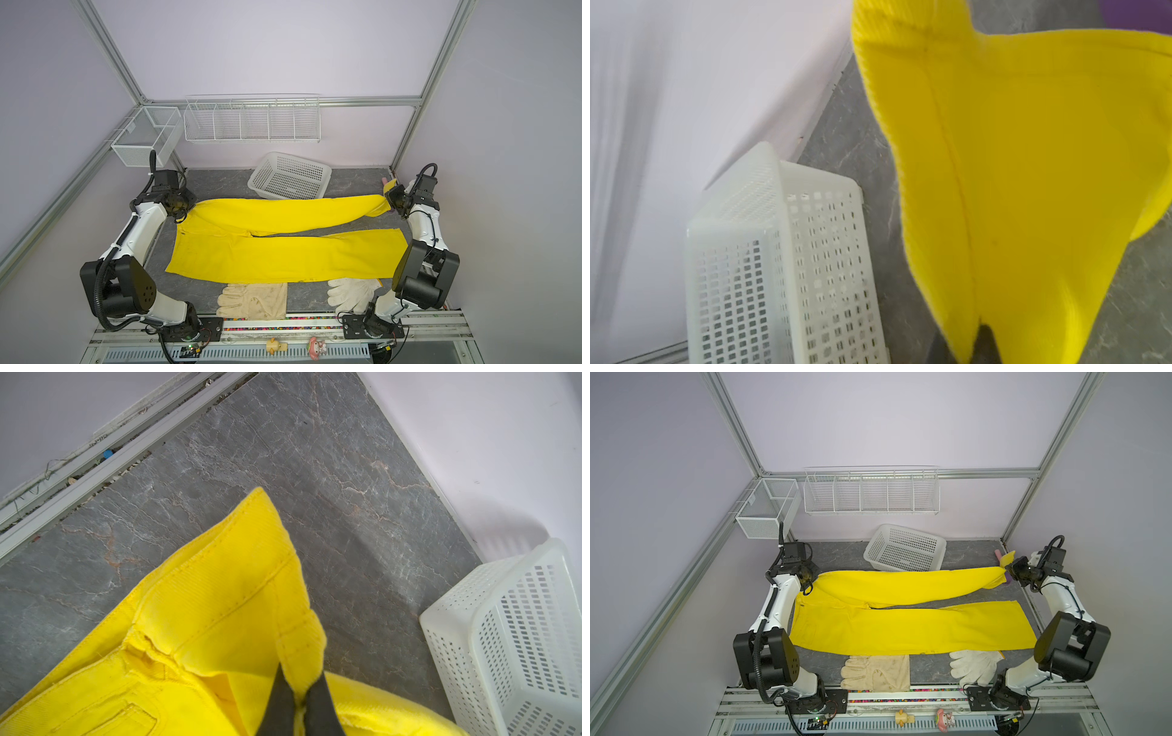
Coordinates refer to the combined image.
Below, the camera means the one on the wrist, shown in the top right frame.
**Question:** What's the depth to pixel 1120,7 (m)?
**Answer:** around 0.181 metres

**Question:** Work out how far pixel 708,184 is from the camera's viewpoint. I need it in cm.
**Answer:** around 60.0 centimetres

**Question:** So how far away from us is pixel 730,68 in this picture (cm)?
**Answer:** around 45.4 centimetres

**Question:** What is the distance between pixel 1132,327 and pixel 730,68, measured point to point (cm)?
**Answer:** around 43.6 centimetres

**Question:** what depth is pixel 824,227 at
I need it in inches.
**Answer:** around 15.5 inches

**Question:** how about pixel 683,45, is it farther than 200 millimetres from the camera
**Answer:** yes

